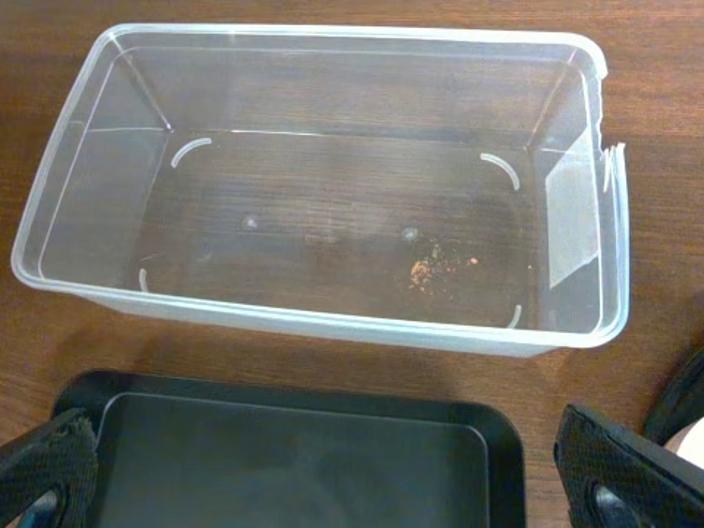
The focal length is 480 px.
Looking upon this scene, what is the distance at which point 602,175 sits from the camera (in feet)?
0.831

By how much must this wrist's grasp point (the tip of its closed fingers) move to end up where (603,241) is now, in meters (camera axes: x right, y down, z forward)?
(0.131, -0.045, 0.148)

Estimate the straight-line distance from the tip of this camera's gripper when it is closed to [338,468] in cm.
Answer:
21.4

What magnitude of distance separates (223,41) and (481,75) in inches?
6.68

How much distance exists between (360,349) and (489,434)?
0.308 ft

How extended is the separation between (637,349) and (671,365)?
21 millimetres

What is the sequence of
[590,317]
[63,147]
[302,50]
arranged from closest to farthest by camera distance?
1. [590,317]
2. [63,147]
3. [302,50]

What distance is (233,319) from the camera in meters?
0.263

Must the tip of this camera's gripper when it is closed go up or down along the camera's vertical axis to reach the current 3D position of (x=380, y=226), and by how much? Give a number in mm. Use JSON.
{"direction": "up", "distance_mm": 61}

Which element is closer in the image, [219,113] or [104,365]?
[104,365]

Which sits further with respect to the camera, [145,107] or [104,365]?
[145,107]

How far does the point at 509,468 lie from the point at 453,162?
21.5 cm

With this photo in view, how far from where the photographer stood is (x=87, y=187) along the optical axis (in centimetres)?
29.6

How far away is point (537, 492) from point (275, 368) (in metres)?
0.176

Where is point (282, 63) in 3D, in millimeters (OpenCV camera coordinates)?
(-48, -136, 321)

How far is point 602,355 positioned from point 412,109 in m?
0.212

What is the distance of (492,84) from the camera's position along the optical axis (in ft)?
1.045

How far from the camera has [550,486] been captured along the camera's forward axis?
28.3 centimetres

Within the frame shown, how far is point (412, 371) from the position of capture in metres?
0.311

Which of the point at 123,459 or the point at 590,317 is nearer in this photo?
the point at 590,317

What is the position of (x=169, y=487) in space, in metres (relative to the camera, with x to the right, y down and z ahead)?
(-0.114, 0.139, 0.290)

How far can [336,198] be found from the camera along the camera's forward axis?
36.0cm

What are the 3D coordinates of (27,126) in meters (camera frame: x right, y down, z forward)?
(-0.288, -0.122, 0.406)

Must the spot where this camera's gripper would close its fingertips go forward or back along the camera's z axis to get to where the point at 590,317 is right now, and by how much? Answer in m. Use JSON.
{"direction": "forward", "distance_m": 0.146}

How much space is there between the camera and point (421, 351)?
0.315 metres

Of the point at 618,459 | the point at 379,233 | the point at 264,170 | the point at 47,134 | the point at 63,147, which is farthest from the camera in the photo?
the point at 47,134

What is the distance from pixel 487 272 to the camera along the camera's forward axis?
1.094 feet
